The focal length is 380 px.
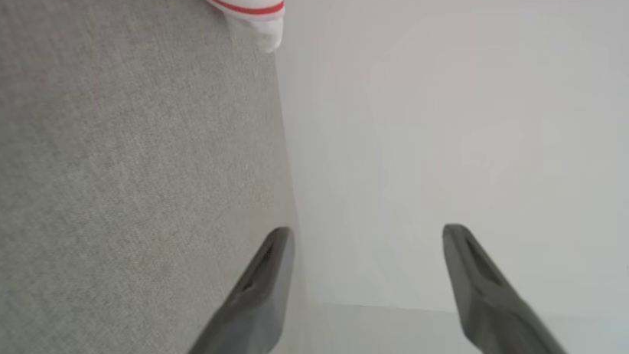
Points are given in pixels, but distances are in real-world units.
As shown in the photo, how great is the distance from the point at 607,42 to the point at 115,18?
47.2cm

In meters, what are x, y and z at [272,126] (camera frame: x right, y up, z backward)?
(-0.040, 0.049, -0.372)

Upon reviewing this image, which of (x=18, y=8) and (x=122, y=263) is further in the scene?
(x=122, y=263)

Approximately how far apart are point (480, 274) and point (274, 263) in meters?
0.05

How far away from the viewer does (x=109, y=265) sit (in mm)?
170

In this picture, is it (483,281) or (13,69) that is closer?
(483,281)

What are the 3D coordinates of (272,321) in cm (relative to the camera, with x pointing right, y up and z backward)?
(-0.9, -3.2, -8.5)

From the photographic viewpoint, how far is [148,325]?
194 millimetres

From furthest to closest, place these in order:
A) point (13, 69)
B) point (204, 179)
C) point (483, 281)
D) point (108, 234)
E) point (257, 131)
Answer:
1. point (257, 131)
2. point (204, 179)
3. point (108, 234)
4. point (13, 69)
5. point (483, 281)

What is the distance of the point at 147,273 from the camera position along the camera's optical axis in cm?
19.2

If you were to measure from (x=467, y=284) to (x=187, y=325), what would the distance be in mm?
192

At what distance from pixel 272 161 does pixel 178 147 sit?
15.8 centimetres

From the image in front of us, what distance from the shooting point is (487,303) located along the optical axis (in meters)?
0.07

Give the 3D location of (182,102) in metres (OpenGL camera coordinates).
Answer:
(-0.070, 0.040, -0.215)

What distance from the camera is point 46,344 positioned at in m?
0.15

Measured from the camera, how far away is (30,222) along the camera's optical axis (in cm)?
13.8

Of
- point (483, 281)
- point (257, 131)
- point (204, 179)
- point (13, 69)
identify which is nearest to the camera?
point (483, 281)

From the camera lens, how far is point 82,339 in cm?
16.0

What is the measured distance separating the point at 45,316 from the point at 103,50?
0.10 meters

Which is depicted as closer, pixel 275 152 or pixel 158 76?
pixel 158 76

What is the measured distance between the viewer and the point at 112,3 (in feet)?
0.54

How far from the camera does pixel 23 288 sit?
0.451 ft

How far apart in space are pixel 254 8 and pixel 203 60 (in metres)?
0.07
